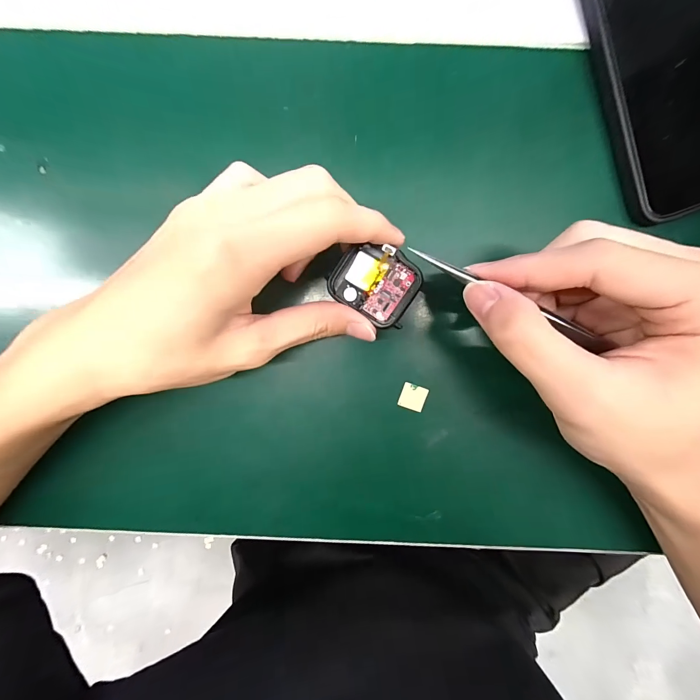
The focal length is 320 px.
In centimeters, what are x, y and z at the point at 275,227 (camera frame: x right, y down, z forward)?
(-2.9, -4.8, 12.6)

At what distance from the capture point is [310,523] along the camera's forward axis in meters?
0.21

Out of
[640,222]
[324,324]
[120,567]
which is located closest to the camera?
[324,324]

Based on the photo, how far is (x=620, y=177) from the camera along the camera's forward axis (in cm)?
18.5

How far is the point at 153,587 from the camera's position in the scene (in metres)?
1.00

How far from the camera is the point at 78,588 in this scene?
1032 millimetres

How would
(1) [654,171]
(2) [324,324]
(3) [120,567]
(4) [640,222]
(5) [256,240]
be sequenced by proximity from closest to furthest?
(5) [256,240], (2) [324,324], (4) [640,222], (1) [654,171], (3) [120,567]

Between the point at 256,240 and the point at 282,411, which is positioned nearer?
the point at 256,240

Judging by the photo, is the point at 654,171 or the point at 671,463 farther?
the point at 654,171

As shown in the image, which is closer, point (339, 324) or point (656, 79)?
point (339, 324)

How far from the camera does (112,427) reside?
0.659ft

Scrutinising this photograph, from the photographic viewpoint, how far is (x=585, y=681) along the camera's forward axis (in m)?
1.09

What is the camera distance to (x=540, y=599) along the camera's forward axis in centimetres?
40.3

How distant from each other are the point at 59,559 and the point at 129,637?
33.5cm

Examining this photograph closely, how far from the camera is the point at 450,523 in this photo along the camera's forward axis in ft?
0.69

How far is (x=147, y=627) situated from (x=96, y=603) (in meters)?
0.19

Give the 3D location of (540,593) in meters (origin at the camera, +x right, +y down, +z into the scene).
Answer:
(0.239, 0.304, 0.405)

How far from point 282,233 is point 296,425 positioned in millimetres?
126

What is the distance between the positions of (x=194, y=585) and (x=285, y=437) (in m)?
1.17

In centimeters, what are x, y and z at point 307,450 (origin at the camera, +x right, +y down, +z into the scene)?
(-2.8, 6.5, 21.0)

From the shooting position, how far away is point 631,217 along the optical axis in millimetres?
187

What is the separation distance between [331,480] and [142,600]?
1211mm
